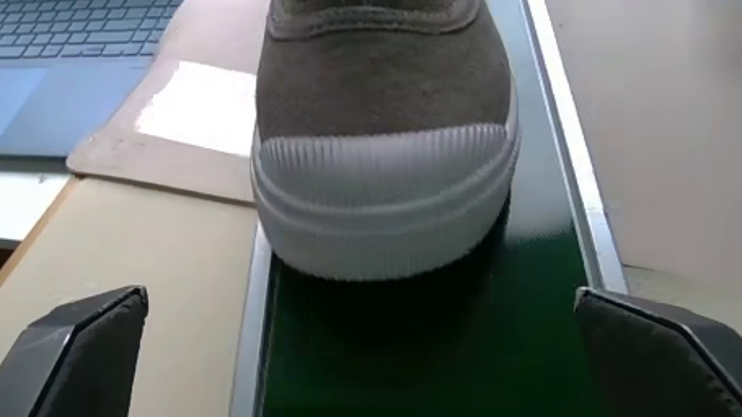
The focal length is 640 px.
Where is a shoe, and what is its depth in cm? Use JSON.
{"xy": [384, 153], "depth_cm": 15.2}
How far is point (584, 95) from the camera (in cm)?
29.0
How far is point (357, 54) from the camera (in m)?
0.157
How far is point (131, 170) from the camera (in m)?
0.270
